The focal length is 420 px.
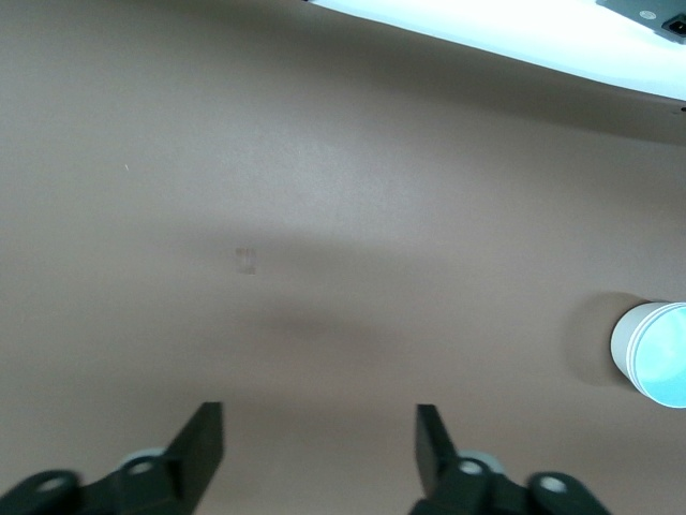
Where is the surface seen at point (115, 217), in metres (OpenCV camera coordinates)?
(-0.253, -0.049, 0.451)

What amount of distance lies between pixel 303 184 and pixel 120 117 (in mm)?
206

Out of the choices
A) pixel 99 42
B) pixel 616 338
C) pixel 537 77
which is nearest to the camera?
pixel 99 42

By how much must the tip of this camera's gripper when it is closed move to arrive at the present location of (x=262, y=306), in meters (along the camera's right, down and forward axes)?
(-0.086, -0.012, 0.310)

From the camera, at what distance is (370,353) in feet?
1.61

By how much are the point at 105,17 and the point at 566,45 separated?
50.0 centimetres

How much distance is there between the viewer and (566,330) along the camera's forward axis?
50.4 centimetres

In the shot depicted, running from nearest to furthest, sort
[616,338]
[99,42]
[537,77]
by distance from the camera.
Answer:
[99,42] → [537,77] → [616,338]

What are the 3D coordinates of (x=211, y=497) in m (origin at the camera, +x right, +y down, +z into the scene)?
(-0.163, 0.284, 0.499)

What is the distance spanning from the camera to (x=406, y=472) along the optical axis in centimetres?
51.2

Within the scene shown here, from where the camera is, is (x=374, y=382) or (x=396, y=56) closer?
(x=396, y=56)

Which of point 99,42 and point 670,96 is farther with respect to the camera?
point 670,96

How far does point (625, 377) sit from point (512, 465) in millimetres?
180

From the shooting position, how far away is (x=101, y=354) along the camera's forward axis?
0.47m

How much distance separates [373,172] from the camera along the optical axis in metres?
0.46

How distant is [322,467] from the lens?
504 mm

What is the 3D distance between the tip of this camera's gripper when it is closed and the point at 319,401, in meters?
0.35

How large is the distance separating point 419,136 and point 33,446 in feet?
1.86

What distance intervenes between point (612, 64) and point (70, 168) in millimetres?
616

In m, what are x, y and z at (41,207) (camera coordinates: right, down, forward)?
(-0.330, -0.059, 0.445)

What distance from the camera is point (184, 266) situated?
463 millimetres

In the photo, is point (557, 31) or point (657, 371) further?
point (657, 371)

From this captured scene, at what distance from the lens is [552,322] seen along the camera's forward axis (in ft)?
1.65

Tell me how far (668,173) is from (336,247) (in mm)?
402

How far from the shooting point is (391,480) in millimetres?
512

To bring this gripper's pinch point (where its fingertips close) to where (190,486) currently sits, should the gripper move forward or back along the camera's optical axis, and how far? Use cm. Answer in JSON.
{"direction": "back", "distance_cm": 4.2}

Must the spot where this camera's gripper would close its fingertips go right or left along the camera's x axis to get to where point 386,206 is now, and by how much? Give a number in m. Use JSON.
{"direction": "right", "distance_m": 0.055}
